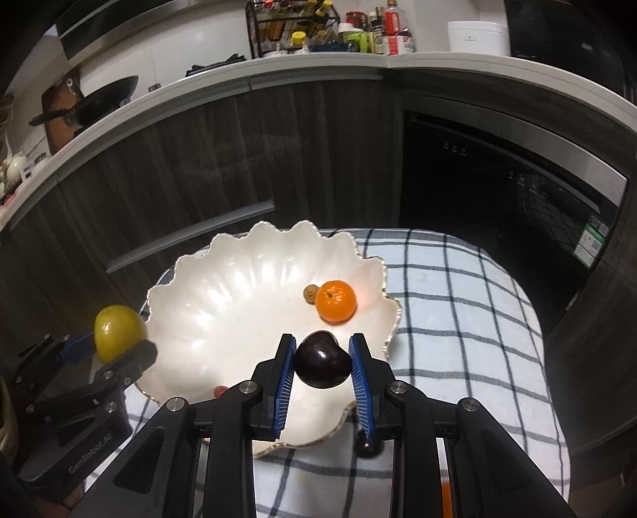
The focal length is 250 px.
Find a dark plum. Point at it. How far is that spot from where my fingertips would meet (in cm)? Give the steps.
Where the fingertips would meet: pixel (324, 342), depth ≈ 12.9 cm
Dark plum: pixel (323, 365), depth ≈ 9.8 cm
Ahead = object depth - fingertip depth = 9.8 - 12.9 = -3.1 cm
Right of the fingertips ≈ -0.1 cm
Down from the fingertips ≈ 0.1 cm
Total distance = sqrt(ahead^2 + right^2 + down^2) = sqrt((-3.1)^2 + (-0.1)^2 + 0.1^2) = 3.1 cm
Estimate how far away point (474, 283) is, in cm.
29.4
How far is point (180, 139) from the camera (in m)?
0.449
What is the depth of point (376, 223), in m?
0.842
